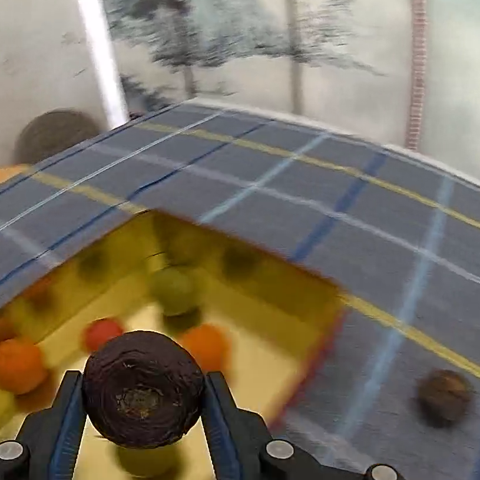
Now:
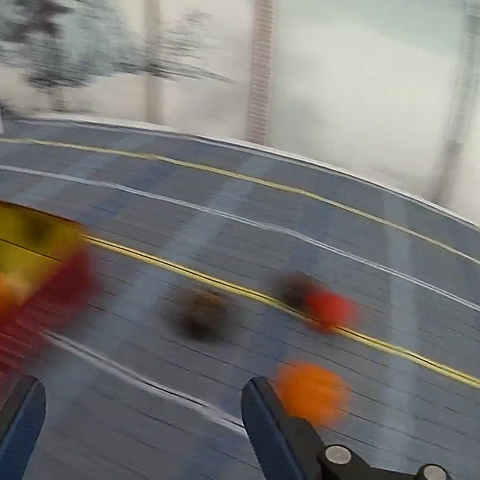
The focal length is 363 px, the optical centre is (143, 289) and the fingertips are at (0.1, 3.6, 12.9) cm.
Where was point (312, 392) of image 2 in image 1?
out of view
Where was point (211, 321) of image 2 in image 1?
[448, 407]
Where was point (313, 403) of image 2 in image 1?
out of view
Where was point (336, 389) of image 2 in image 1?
out of view
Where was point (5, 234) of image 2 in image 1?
[210, 269]
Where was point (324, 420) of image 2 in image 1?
out of view
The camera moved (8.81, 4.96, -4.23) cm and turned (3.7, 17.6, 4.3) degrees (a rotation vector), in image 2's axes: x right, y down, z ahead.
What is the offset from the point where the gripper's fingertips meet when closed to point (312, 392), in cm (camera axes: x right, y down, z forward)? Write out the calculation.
Same point in image 1: out of view, so can't triangulate
Depth: about 17.8 cm
Right of the camera: about 9.3 cm
Down from the camera: about 5.7 cm
Offset = (right, down, depth) - fingertips = (9.3, 5.7, 17.8) - (0.1, 3.6, 12.9) = (9.2, 2.1, 4.9) cm
Between the fingers? no
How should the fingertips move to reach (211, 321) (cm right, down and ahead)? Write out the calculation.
Same point in image 1: (448, 407)
Lens distortion: too large to triangulate
Depth: about 23.0 cm
Right of the camera = (x - centre x) * depth / focal length = (211 - 143) * 23.0 / 363 = 4.3 cm
Down from the camera = (y - centre y) * depth / focal length = (321 - 289) * 23.0 / 363 = 2.0 cm
Offset = (right, down, depth) - fingertips = (4.3, 2.0, 23.0) - (0.1, 3.6, 12.9) = (4.2, -1.6, 10.1) cm
Between the fingers? no
